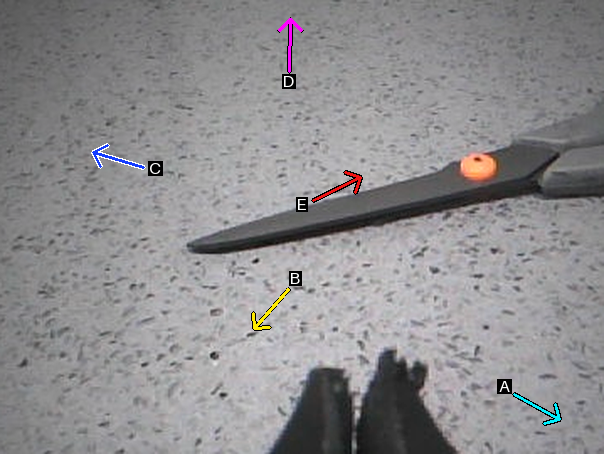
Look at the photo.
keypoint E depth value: 23.5 cm
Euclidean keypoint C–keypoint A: 15.5 cm
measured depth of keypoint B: 18.8 cm
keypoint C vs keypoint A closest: keypoint A
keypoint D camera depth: 32.3 cm
